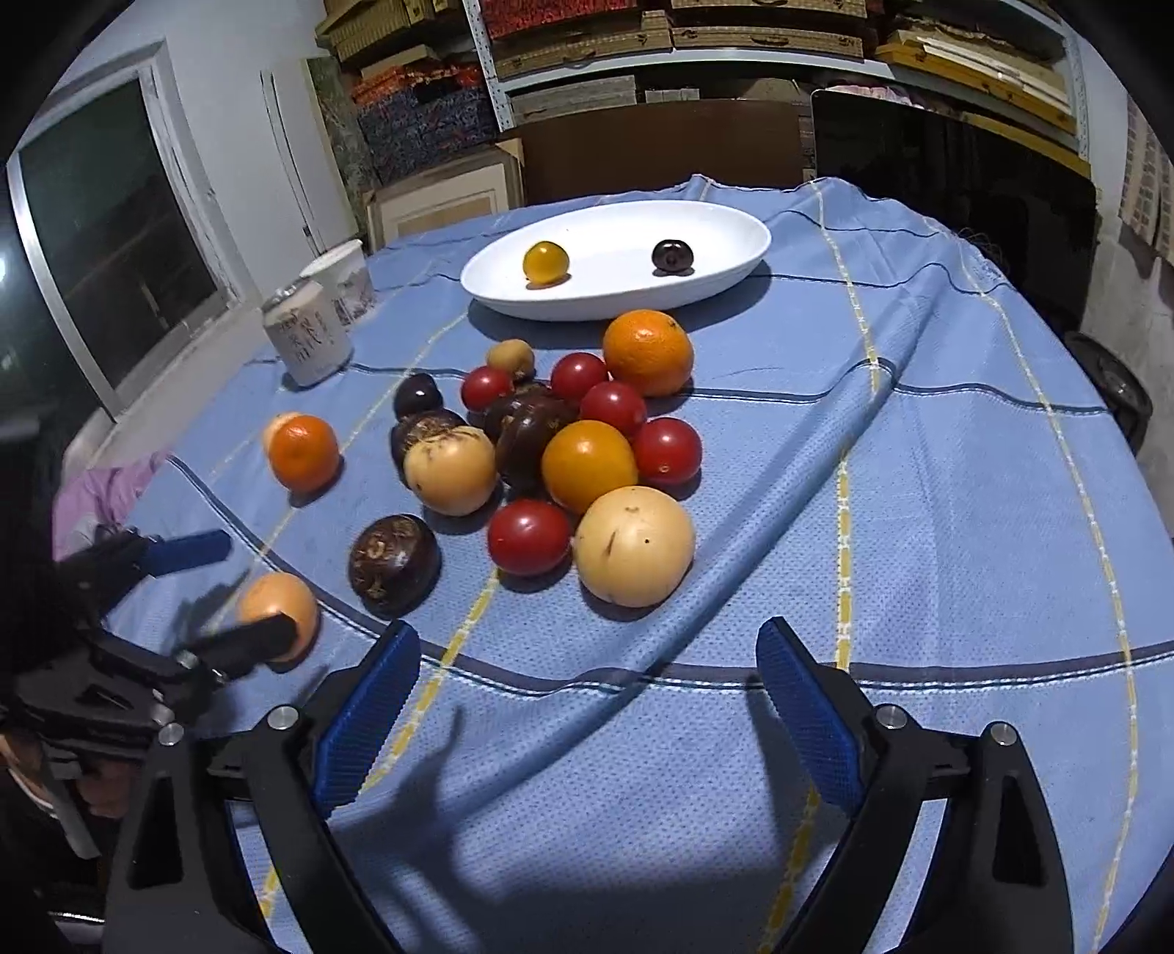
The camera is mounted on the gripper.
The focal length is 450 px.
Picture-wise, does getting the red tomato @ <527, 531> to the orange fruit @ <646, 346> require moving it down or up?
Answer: up
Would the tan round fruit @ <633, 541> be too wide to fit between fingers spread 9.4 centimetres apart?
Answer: no
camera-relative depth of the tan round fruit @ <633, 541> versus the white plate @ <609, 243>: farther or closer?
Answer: closer
